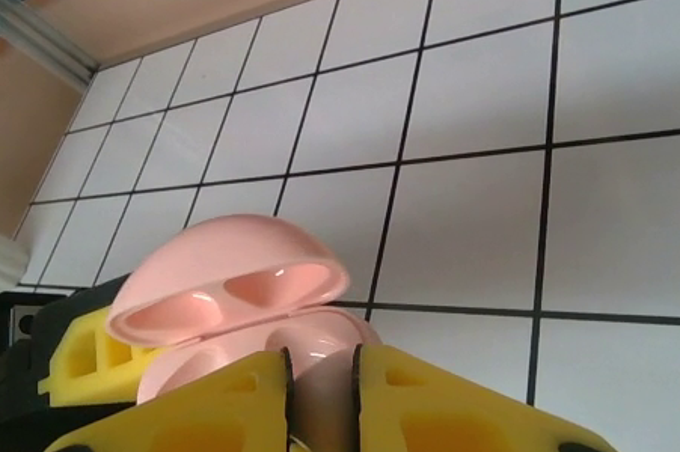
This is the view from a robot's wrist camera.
Q1. From the camera's viewpoint, would 'go right of the case lid' be a good hint for finding the tile at (658, 222)?
A1. yes

Q2. In a copy of this image mirrored top-to-bottom, is the case lid to the right or left of the tile at (658, 222)?
A2. left

Q3. Pulled directly away from the camera, would the tile at (658, 222) lead the way ahead of the case lid?
A3. yes

Q4. A gripper starting at the camera moves straight at a fixed speed. Which of the tile at (658, 222) or the case lid takes more time to reach?
A4. the tile

Q5. Would a computed width ratio of the tile at (658, 222) over the case lid above one be a mistake?
A5. no

Q6. Which of the tile at (658, 222) or the case lid would leave less free room in a box after being packed?
A6. the tile

